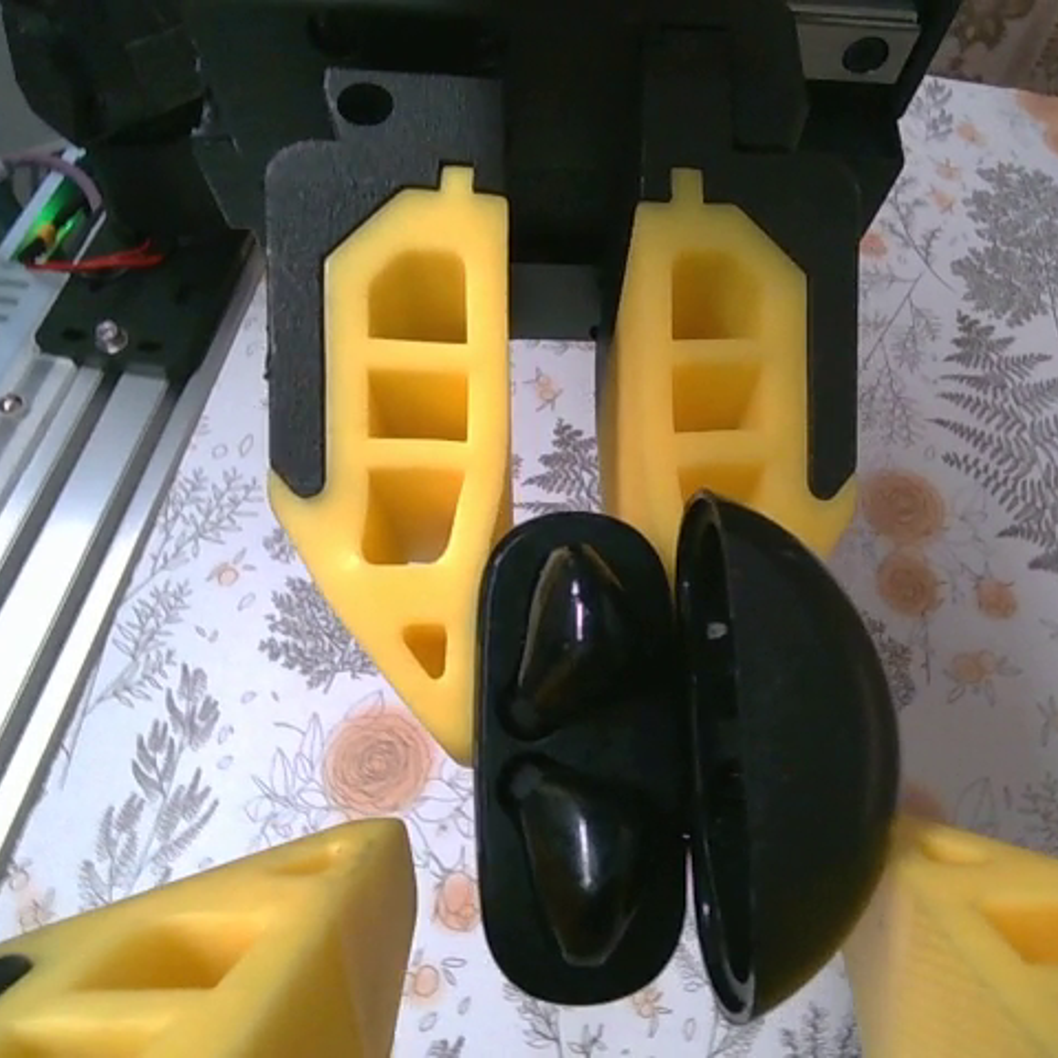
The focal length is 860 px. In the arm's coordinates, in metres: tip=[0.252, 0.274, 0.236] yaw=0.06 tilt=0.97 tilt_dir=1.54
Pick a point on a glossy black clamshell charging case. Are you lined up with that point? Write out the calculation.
Glossy black clamshell charging case: at (571, 977)
Going straight down, the gripper lands at: (623, 856)
Offset right in the picture ≈ -0.006 m
Offset up in the picture ≈ -0.013 m
Picture right, in the arm's axes = (cos(yaw), sin(yaw)) = (cos(0.06), sin(0.06)) = (0.998, 0.060)
Picture up, in the arm's axes = (-sin(yaw), cos(yaw)) = (-0.060, 0.998)
Move = offset right · picture right + offset up · picture up = -0.006 · (0.998, 0.060) + (-0.013) · (-0.060, 0.998) = (-0.005, -0.013) m
Target = tip + move = (0.252, 0.274) + (-0.005, -0.013) = (0.247, 0.261) m
Distance to move = √((-0.005)² + (-0.013)²) = 0.014 m
Lined up (within 0.02 m)? 0.014 < 0.02, so yes
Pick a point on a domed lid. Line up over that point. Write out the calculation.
Domed lid: at (781, 750)
Going straight down, the gripper lands at: (623, 856)
Offset right in the picture ≈ 0.009 m
Offset up in the picture ≈ 0.002 m
Picture right, in the arm's axes = (cos(yaw), sin(yaw)) = (cos(0.06), sin(0.06)) = (0.998, 0.060)
Picture up, in the arm's axes = (-sin(yaw), cos(yaw)) = (-0.060, 0.998)
Move = offset right · picture right + offset up · picture up = 0.009 · (0.998, 0.060) + 0.002 · (-0.060, 0.998) = (0.009, 0.003) m
Target = tip + move = (0.252, 0.274) + (0.009, 0.003) = (0.261, 0.277) m
Distance to move = √(0.009² + 0.003²) = 0.009 m
Lined up before moving (within 0.02 m)? 0.009 < 0.02, so yes
